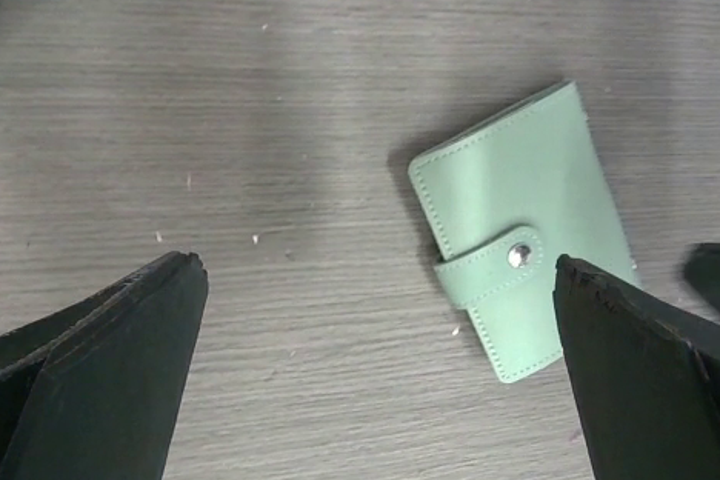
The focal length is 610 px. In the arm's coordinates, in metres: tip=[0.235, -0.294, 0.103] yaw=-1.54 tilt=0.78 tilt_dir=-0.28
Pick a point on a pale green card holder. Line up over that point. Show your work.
Pale green card holder: at (514, 194)
Where the gripper would land: (311, 216)
Offset right in the image ≈ 0.079 m
Offset up in the image ≈ 0.008 m
Image right, in the arm's axes = (cos(yaw), sin(yaw)) = (cos(-1.54), sin(-1.54)) = (0.031, -1.000)
Image up, in the arm's axes = (-sin(yaw), cos(yaw)) = (1.000, 0.031)
Move = offset right × image right + offset up × image up = 0.079 × (0.031, -1.000) + 0.008 × (1.000, 0.031) = (0.010, -0.079) m
New position = tip + move = (0.235, -0.294) + (0.010, -0.079) = (0.245, -0.373) m
Length of the move = √(0.010² + (-0.079)²) = 0.080 m
Lined up before the move (within 0.02 m)? 0.080 ≥ 0.02, so no
